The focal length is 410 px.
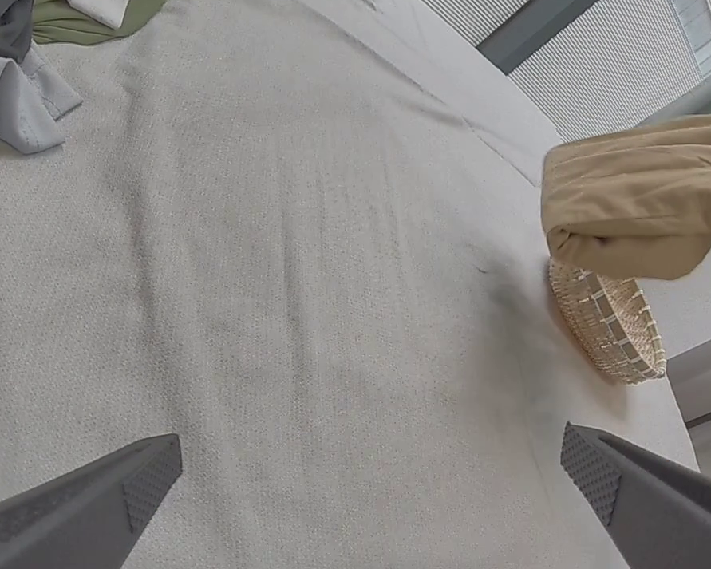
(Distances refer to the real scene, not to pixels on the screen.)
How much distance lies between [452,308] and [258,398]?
0.214m

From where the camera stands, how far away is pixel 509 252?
0.514 metres

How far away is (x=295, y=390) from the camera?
0.776 ft

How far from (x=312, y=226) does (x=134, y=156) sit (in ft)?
0.436

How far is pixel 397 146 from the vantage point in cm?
44.2

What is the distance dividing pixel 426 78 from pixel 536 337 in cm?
43.8

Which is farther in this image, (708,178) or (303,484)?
(708,178)

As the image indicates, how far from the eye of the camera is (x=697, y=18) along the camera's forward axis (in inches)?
41.72

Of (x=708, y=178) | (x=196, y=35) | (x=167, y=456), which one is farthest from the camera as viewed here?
(x=196, y=35)

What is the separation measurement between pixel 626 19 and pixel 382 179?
1425 mm

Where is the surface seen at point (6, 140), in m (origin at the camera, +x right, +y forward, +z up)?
(-0.181, 0.165, 0.069)

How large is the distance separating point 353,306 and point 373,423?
3.23 inches

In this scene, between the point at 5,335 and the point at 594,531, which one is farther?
the point at 594,531

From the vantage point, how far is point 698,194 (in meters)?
0.237

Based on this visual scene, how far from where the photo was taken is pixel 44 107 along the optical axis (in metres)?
0.183

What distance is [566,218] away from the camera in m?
0.299

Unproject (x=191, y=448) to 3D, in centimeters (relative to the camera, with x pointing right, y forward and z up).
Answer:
(-7.7, 18.3, -7.8)

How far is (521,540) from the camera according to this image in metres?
0.297

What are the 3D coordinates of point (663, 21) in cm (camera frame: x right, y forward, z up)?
(113.4, 108.7, 92.7)

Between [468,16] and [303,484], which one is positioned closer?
[303,484]

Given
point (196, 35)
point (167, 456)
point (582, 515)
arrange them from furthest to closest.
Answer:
1. point (582, 515)
2. point (196, 35)
3. point (167, 456)

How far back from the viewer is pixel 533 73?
1303 millimetres

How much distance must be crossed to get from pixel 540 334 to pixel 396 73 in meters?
0.399
